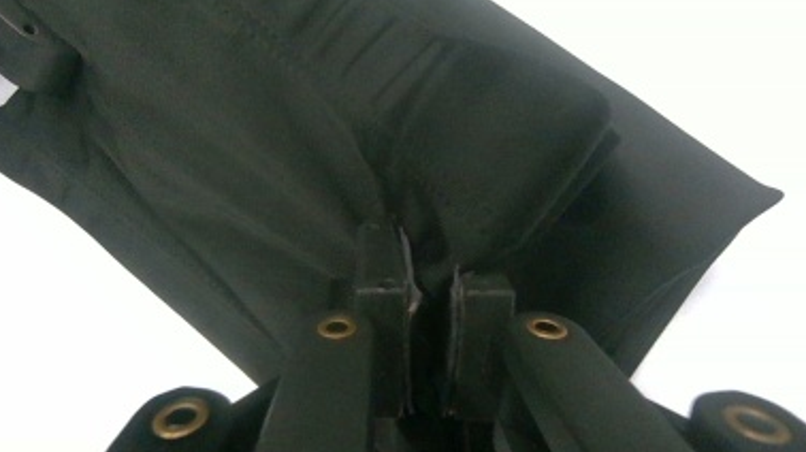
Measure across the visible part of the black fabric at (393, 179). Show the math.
Actual size ≈ 20.5 cm
Edges: (13, 179), (747, 179)
Size in pixels = 747 − 13 = 734 px
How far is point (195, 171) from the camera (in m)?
0.122
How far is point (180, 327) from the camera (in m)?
0.125
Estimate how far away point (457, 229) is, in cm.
8.9
